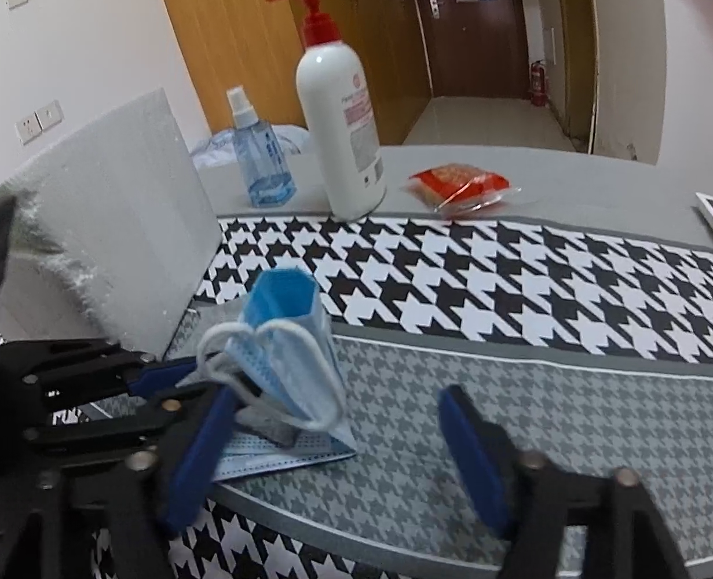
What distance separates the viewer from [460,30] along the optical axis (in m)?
2.669

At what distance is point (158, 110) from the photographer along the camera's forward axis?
20.3 cm

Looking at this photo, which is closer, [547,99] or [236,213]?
[236,213]

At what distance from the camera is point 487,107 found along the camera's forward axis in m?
2.809

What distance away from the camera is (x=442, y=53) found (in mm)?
2912

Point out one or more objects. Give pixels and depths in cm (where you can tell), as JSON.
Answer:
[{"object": "folded mask", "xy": [295, 359], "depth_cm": 10.0}, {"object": "sock", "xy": [271, 426]}]

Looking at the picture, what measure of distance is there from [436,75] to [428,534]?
3848 millimetres

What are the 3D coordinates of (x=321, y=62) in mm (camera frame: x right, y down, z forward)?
(-22, -163, 216)

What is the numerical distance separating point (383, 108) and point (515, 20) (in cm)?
204.2

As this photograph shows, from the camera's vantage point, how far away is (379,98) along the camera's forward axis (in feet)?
6.149

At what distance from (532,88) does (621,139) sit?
213.0 centimetres

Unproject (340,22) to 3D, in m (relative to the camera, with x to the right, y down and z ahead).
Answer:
(-0.052, -1.264, 1.333)

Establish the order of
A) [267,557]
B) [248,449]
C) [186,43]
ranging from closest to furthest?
1. [267,557]
2. [248,449]
3. [186,43]

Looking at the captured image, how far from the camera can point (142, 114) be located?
0.189 meters

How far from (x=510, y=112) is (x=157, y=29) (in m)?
2.791

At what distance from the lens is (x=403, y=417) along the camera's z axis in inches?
6.35

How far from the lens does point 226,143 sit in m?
1.380

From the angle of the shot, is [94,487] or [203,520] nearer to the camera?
[94,487]
